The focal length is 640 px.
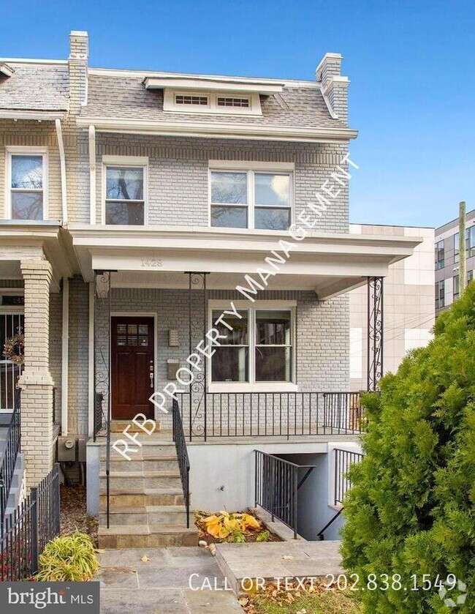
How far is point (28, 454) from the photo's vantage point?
1009 cm

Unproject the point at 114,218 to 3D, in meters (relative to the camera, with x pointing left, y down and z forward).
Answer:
(2.60, -1.86, 13.41)

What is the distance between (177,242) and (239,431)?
4.10 meters

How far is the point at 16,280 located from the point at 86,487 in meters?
4.52

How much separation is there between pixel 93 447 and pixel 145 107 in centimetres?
749

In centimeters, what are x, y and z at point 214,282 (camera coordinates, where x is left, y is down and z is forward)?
(47, -50, 1312)

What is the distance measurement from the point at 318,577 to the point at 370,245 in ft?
20.4

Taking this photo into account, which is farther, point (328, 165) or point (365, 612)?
point (328, 165)

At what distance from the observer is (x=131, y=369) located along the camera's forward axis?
13.5 m

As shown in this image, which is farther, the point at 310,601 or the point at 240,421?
the point at 240,421

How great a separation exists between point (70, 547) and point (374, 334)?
7041 millimetres

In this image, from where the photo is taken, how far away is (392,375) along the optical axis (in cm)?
362

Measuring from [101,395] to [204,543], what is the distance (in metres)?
4.10

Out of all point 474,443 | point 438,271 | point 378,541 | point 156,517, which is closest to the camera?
point 474,443

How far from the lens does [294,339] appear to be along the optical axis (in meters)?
14.0

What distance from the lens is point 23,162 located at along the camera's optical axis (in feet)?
43.5

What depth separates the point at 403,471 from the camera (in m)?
3.02

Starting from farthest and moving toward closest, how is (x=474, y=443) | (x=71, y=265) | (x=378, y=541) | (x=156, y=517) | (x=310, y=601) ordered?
(x=71, y=265)
(x=156, y=517)
(x=310, y=601)
(x=378, y=541)
(x=474, y=443)

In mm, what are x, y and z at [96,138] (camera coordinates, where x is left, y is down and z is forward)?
(2931, -3502, 13250)

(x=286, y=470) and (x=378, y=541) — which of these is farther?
(x=286, y=470)

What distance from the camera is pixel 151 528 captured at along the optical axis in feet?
28.7

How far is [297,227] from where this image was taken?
13906 mm

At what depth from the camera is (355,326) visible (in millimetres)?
46344
